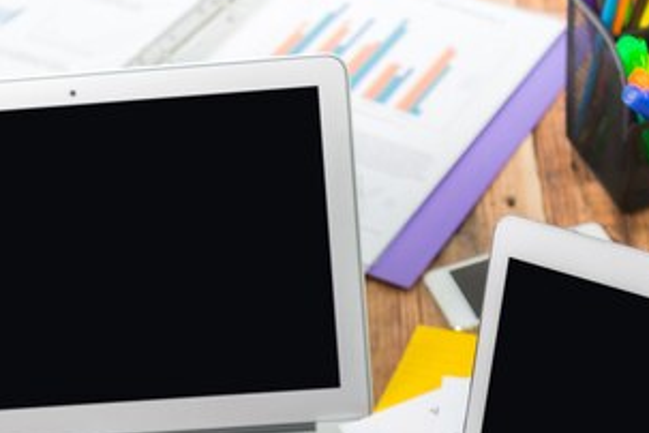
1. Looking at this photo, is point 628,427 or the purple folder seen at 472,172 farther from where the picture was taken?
purple folder seen at 472,172
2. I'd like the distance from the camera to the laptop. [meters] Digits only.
1.32
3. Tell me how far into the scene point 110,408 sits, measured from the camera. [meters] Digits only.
1.33
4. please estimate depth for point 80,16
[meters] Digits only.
1.67
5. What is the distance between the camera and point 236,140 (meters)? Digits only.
1.28
